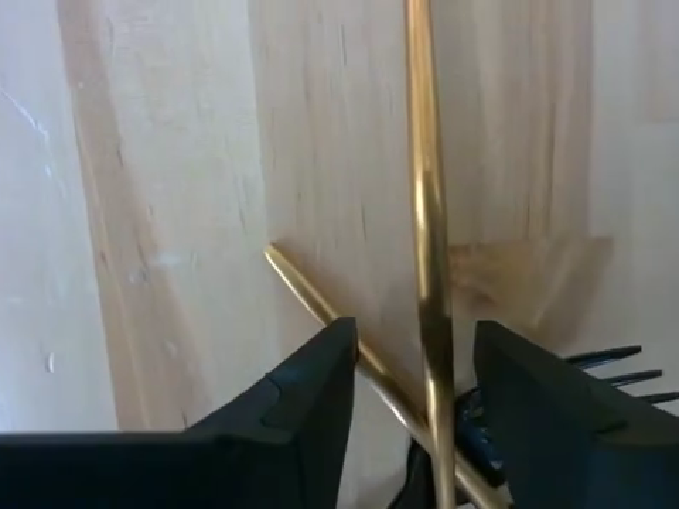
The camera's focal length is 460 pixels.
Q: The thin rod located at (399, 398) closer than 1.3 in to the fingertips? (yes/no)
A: Yes
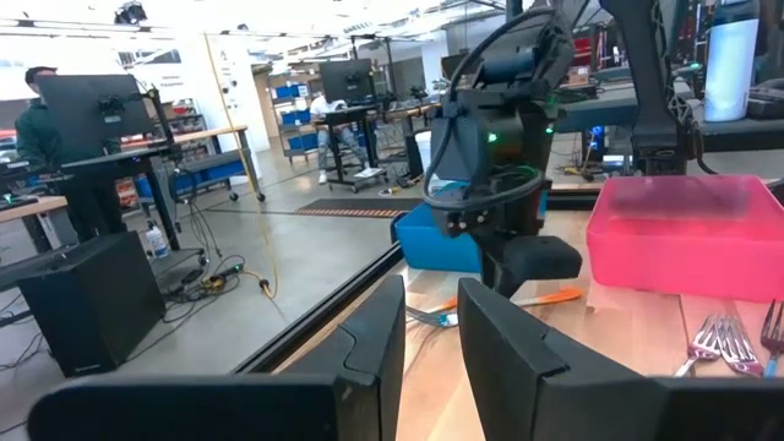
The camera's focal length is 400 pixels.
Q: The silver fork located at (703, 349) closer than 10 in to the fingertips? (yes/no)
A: No
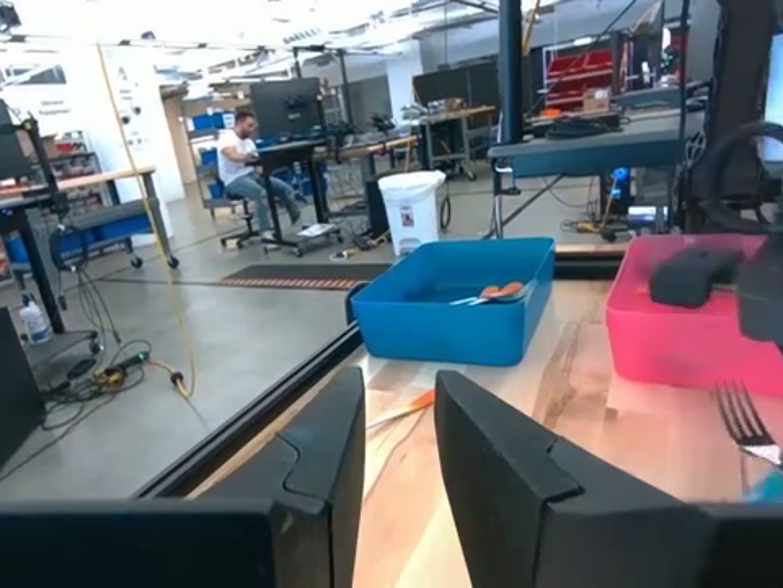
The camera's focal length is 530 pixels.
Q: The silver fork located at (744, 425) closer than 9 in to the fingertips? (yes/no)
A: No
